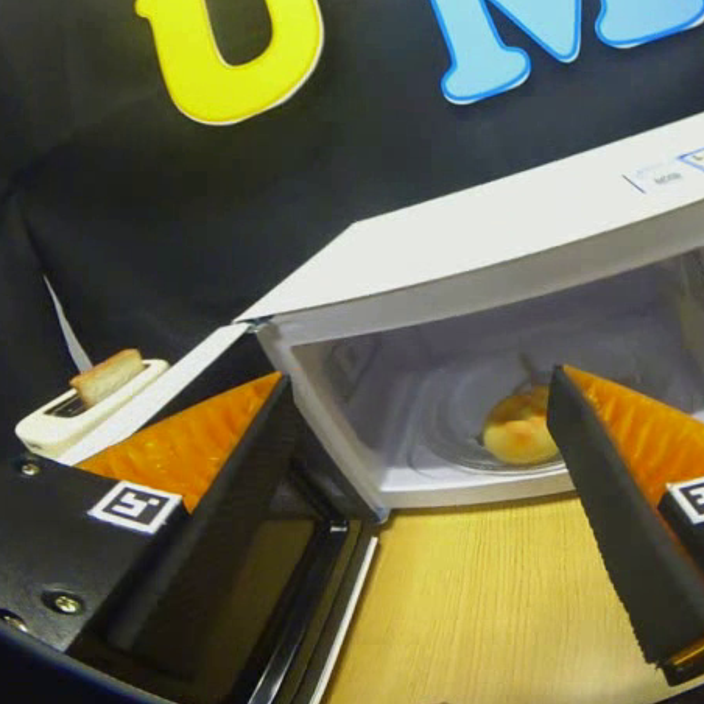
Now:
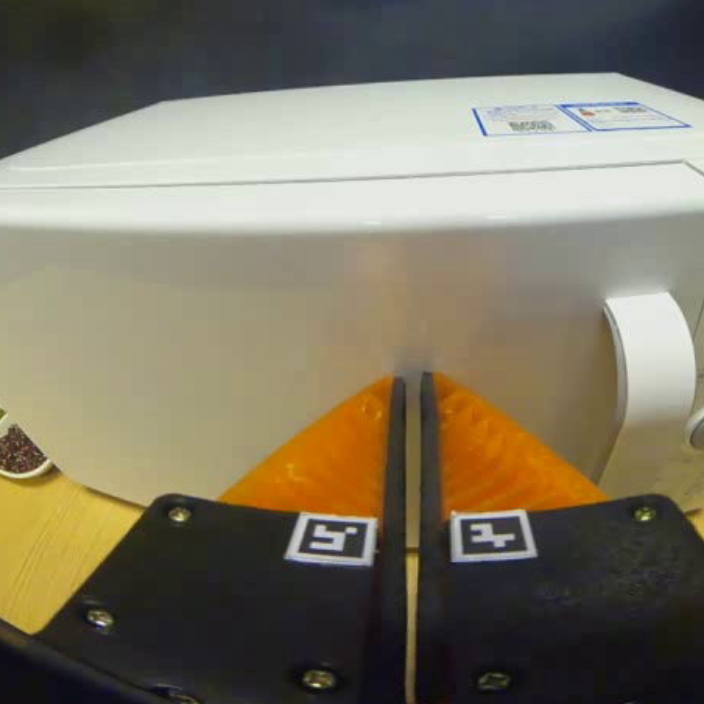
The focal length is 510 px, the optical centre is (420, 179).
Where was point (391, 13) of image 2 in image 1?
[516, 107]
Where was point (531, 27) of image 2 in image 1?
[630, 91]
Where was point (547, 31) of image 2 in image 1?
[647, 90]
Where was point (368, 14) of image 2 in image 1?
[497, 113]
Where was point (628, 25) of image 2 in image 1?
[703, 66]
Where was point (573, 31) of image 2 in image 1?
[667, 84]
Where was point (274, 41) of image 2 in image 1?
[431, 150]
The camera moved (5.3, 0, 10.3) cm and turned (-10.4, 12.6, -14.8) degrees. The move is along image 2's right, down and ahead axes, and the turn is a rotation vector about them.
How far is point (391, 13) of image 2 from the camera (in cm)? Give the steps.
In image 1: (516, 107)
Lens distortion: too large to triangulate
Estimated depth: about 47.7 cm
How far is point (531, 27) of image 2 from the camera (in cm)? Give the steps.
In image 1: (630, 91)
Lens distortion: too large to triangulate
Estimated depth: about 46.6 cm
